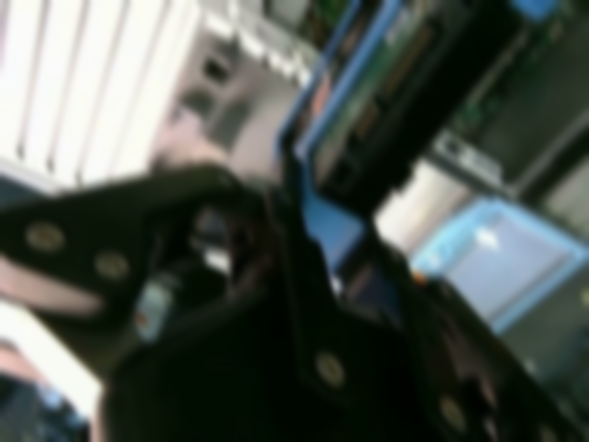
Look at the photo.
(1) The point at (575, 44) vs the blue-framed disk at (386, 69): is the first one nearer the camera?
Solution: Nope.
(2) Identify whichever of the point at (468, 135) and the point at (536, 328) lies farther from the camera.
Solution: The point at (536, 328).
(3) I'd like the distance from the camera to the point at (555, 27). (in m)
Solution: Around 0.384 metres.
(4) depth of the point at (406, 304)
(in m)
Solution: Around 0.099 metres.
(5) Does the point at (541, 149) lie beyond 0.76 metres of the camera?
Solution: Nope.
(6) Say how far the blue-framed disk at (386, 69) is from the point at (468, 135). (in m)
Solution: Around 0.377 metres.
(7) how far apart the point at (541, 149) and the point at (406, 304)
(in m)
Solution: Around 0.296 metres.
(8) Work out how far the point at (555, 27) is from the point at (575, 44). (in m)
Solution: Around 0.047 metres.
